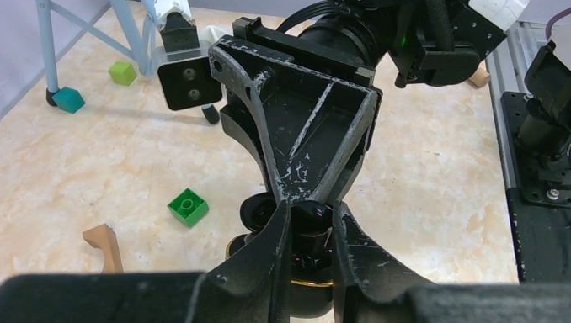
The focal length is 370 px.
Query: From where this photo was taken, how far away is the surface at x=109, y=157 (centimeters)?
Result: 50.1 cm
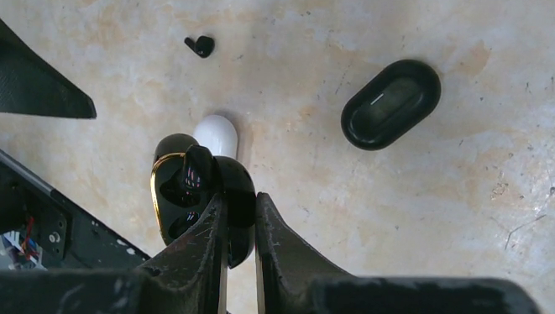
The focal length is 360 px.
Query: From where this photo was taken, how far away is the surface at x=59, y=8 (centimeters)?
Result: 37.3 cm
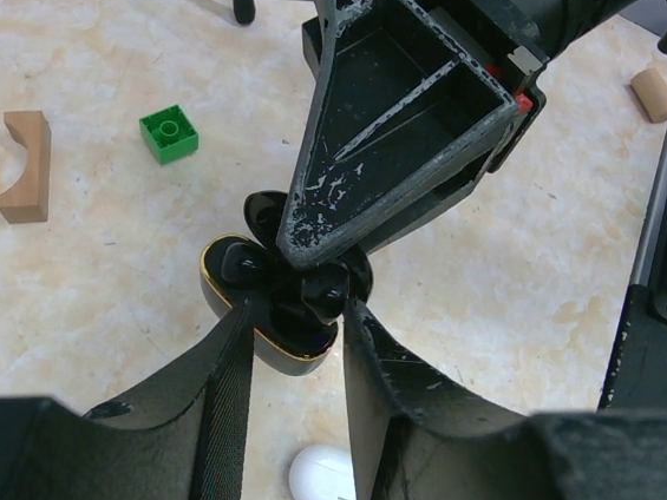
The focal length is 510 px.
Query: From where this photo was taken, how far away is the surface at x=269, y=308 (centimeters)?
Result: 15.9 cm
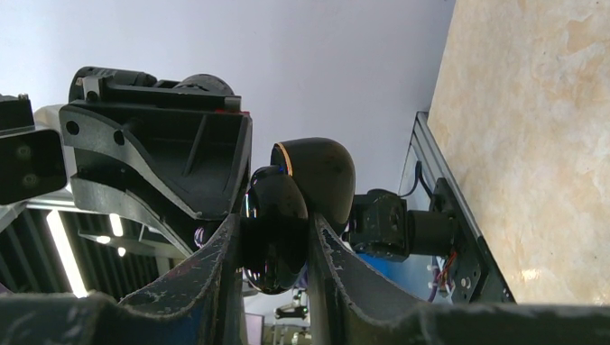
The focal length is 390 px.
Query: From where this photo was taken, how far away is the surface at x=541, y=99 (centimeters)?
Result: 37.5 cm
